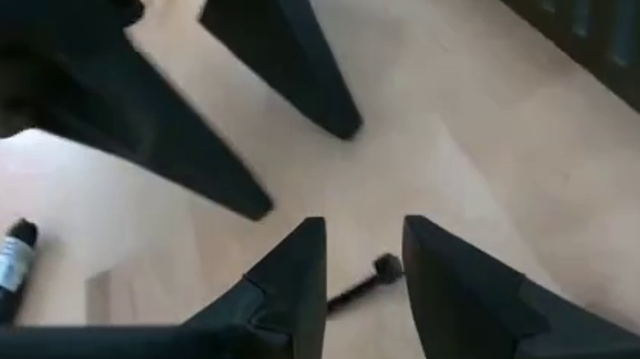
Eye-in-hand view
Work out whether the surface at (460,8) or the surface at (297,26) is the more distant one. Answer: The surface at (460,8).
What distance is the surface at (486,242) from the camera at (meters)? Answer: 0.128 m.
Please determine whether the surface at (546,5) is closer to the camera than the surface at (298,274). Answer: No.
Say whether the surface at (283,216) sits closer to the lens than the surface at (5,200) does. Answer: Yes.
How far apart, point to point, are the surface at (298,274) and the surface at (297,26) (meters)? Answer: 0.097 m.
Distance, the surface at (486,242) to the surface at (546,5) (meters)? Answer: 0.074 m.
